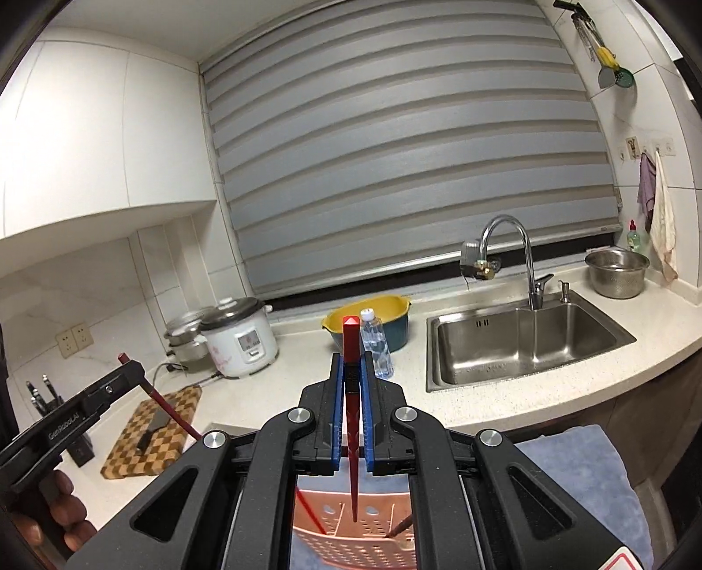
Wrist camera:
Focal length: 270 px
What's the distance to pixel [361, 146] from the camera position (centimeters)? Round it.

Pixel [361, 146] sits about 92 centimeters away.

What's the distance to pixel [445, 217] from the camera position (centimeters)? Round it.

Pixel [445, 217] sits about 92 centimeters away.

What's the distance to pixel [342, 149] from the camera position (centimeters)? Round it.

Pixel [342, 149] sits about 94 centimeters away.

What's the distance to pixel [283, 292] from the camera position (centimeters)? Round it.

Pixel [283, 292] sits about 116 centimeters away.

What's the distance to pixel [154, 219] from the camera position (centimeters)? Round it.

Pixel [154, 219] sits about 90 centimeters away.

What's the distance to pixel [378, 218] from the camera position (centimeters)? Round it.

Pixel [378, 218] sits about 98 centimeters away.

